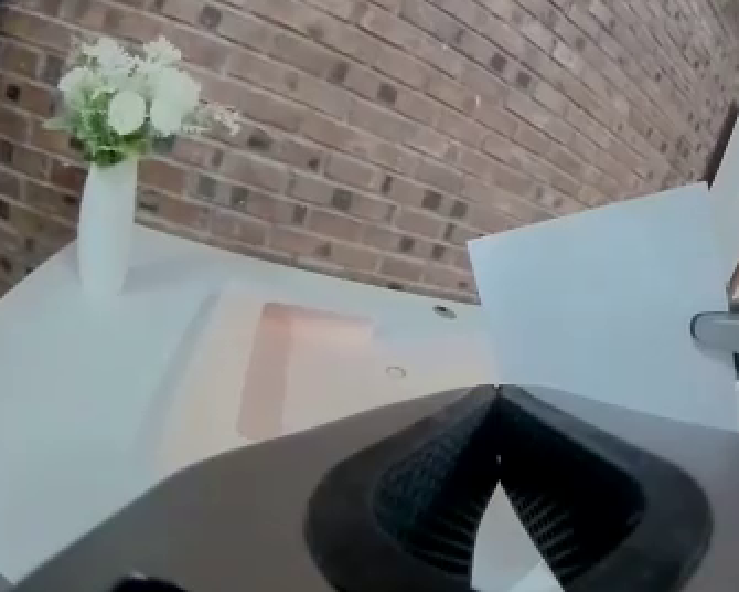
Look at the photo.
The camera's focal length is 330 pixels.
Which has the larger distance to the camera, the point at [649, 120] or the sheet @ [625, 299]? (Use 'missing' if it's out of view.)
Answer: the point at [649, 120]
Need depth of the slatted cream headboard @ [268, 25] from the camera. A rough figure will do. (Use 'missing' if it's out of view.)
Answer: missing
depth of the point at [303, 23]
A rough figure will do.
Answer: 52 cm
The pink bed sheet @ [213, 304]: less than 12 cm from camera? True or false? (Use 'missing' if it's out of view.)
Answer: missing
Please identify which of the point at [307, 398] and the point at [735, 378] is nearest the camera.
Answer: the point at [735, 378]
